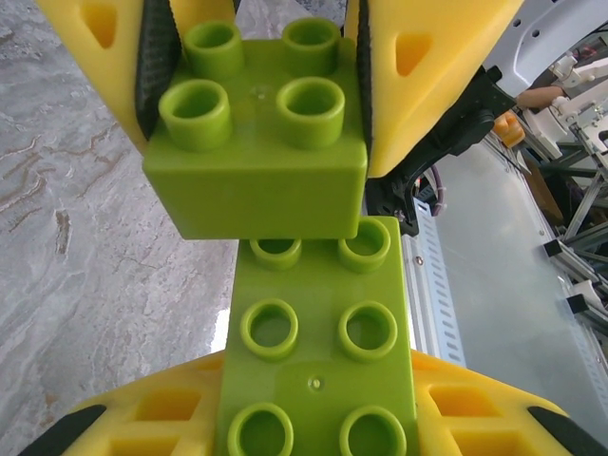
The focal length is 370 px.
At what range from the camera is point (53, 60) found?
226mm

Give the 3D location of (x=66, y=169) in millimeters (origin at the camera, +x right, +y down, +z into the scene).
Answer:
(-130, -32, 199)

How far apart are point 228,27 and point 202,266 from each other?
18.1 centimetres

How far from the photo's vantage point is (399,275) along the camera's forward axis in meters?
0.069

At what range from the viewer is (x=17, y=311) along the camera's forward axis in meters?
0.157

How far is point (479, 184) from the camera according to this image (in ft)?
2.131

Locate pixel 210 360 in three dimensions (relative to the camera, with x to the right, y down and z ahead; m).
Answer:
(-0.021, 0.029, 0.081)

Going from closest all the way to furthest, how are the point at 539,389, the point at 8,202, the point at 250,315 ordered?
the point at 250,315
the point at 8,202
the point at 539,389

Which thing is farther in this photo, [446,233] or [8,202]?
[446,233]

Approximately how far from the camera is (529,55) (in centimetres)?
30.5

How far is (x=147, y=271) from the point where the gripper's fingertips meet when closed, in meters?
0.141

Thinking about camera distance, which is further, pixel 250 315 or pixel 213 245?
pixel 213 245

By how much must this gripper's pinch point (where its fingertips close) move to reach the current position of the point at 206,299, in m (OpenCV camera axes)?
(-0.060, 0.006, 0.123)

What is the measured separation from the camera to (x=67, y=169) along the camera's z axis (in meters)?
0.199

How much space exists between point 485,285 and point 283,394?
1.541ft

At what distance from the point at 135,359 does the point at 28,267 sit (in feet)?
0.209

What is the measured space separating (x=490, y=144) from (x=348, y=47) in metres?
0.904

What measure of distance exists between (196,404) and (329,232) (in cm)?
4.3

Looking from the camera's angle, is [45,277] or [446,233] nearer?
[45,277]

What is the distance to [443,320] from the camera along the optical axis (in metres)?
0.367

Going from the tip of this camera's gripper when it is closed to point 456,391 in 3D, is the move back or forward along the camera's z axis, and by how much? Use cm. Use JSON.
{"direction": "back", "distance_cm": 2.4}

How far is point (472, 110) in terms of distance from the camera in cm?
34.1

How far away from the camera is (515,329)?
46.3 cm

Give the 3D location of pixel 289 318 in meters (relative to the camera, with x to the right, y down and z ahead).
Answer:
(-0.003, 0.015, 0.063)

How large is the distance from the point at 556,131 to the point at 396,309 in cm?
143.9

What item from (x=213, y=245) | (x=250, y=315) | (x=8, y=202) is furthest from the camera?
(x=213, y=245)

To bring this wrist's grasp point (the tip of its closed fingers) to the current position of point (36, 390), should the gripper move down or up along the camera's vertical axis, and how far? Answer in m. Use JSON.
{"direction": "down", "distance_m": 0.030}
